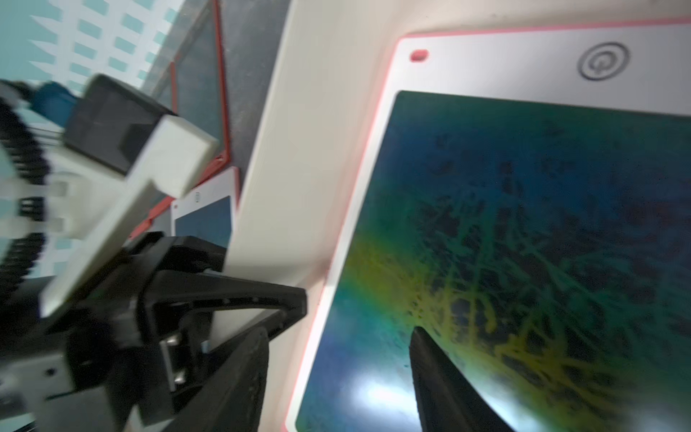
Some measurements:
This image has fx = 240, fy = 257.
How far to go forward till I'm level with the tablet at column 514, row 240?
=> Looks like 0.030 m.
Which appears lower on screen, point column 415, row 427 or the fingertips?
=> Point column 415, row 427 is lower in the image.
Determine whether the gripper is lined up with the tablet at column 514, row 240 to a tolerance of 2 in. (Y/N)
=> N
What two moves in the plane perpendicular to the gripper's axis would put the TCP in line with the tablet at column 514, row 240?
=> It's 0.078 m right and 0.027 m up in the gripper's frame.
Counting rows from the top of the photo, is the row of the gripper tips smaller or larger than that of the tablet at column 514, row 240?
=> The row number is larger for the gripper tips.
